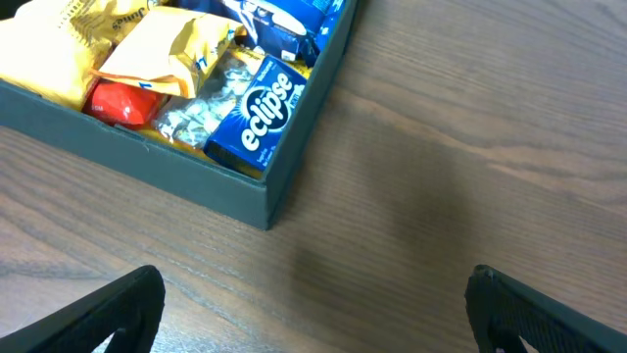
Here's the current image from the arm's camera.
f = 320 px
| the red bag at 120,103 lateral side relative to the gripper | left |
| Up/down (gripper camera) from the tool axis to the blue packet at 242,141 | up |
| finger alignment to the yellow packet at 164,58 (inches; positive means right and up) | -3.1, 2.3 |
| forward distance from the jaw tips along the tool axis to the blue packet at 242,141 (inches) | 3.6 |
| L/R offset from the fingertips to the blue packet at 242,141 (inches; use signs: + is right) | -1.5 |
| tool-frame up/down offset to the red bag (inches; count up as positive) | 1.3 |
